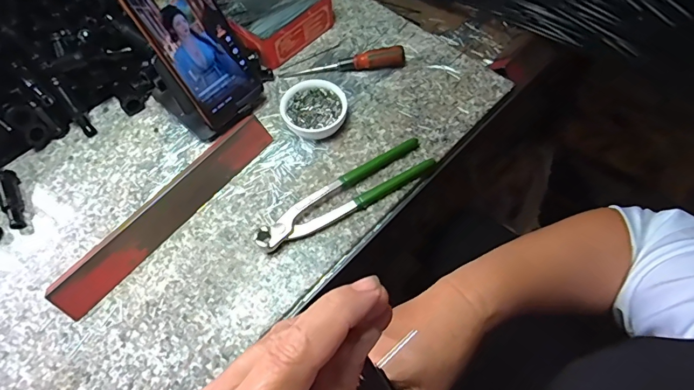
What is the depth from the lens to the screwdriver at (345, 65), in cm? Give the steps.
Edges: (279, 75), (405, 62)
True span across the view ≈ 15.3 cm
Span in pixels = √((405 - 279)² + (75 - 62)²) = 127 px
Focal length ≈ 430 px
Depth = focal length · true span / span in pixels = 430 · 15.3 / 127 = 51.8 cm
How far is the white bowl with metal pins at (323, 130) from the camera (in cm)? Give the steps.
Edges: (279, 109), (347, 109)
True span across the view ≈ 7.7 cm
Span in pixels = 347 - 279 = 68 px
Depth = focal length · true span / span in pixels = 430 · 7.7 / 68 = 48.7 cm
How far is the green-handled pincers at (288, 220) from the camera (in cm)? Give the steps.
Edges: (253, 241), (418, 146)
True span across the view ≈ 19.3 cm
Span in pixels = √((418 - 253)² + (241 - 146)²) = 190 px
Depth = focal length · true span / span in pixels = 430 · 19.3 / 190 = 43.7 cm
